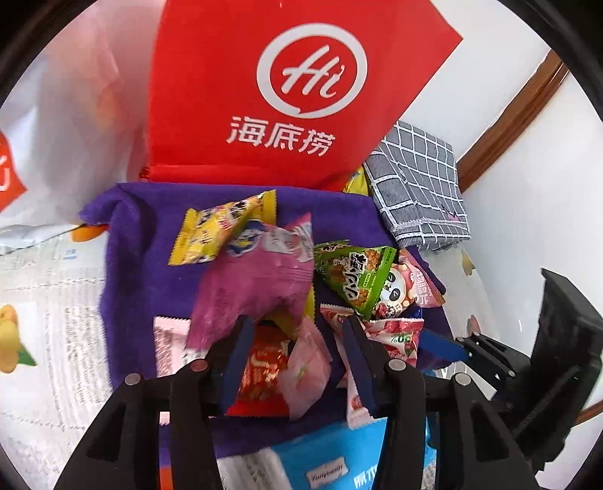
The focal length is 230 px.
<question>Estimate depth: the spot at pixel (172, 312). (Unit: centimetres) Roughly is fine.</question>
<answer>16 centimetres</answer>
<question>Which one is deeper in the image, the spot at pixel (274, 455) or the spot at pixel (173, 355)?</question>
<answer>the spot at pixel (173, 355)</answer>
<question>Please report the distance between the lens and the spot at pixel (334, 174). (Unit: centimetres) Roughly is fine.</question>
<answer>24 centimetres</answer>
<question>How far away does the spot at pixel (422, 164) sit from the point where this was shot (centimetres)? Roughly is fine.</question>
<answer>37 centimetres</answer>
